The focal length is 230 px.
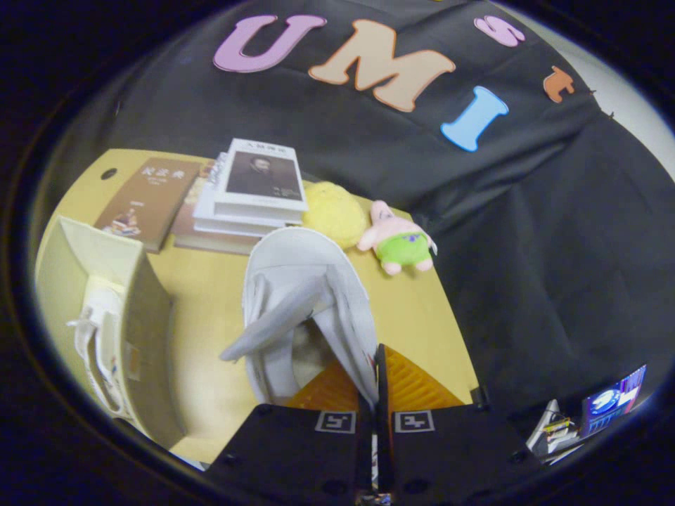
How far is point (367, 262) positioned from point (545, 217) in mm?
798

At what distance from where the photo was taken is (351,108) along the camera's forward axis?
1.930 feet

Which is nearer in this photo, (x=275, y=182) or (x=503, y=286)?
(x=275, y=182)

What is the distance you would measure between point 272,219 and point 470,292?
37.29 inches

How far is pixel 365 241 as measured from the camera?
0.566 meters

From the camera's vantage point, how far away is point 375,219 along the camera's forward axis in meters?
0.638

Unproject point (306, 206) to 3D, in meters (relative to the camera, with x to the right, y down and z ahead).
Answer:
(-0.059, -0.098, 0.423)

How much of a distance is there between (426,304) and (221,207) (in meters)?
0.529

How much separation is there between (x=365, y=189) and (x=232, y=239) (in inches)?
23.71

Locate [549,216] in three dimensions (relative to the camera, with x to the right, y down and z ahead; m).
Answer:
(0.847, -0.188, 0.631)

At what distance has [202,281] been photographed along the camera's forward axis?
356 millimetres

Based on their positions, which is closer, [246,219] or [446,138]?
[246,219]

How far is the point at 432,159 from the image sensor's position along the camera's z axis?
2.415ft

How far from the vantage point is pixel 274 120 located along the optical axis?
1.983ft

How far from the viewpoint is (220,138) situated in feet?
2.022

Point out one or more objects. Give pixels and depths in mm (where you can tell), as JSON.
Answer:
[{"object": "shoe", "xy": [304, 295]}, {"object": "storage box", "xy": [131, 317]}, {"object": "table", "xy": [216, 295], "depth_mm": 354}, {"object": "round plush", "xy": [336, 210], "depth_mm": 477}, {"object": "star plush", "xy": [400, 242], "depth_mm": 532}]

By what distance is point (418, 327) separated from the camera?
0.492 meters

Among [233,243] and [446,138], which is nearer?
[233,243]
